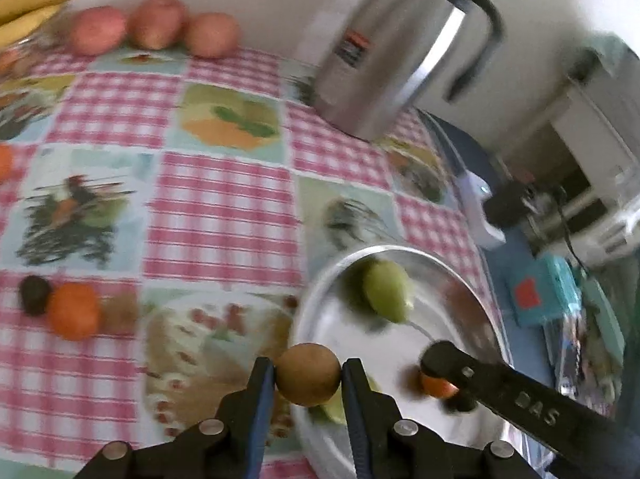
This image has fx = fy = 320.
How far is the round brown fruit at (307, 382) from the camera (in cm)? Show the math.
Physical size ≈ 2.4 cm
Opposite edges: (307, 343), (307, 407)
Apparent size = 407 - 343 = 64 px
Depth = focal length * physical size / apparent size = 320 * 2.4 / 64 = 12.0 cm
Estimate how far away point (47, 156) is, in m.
0.190
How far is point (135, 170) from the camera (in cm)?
22.2
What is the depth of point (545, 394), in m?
0.085
